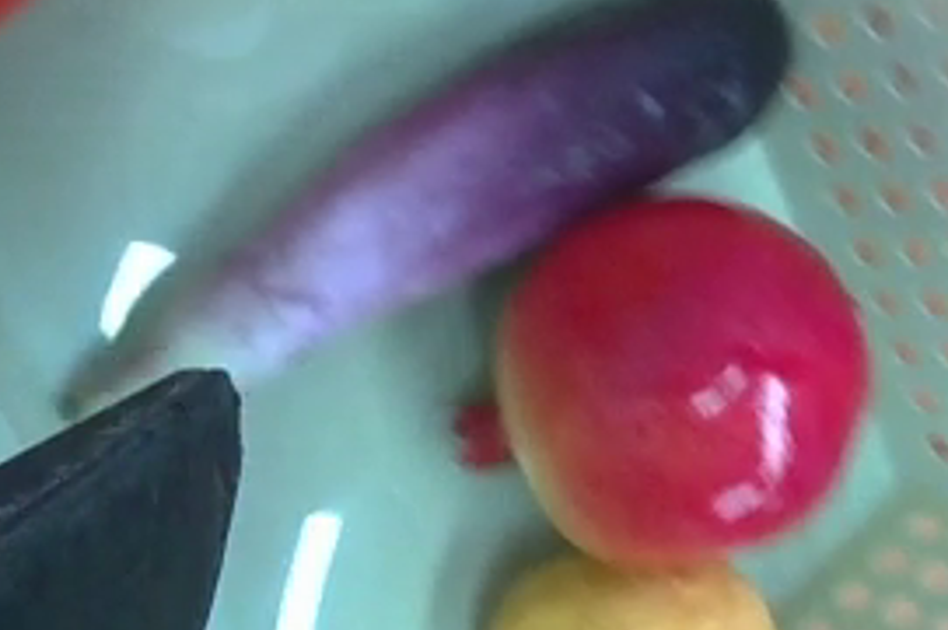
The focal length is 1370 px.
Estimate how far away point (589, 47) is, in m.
0.276
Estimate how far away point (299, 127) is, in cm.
27.9
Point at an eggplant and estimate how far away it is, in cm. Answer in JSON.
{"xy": [641, 78], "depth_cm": 27.9}
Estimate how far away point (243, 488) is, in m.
0.273
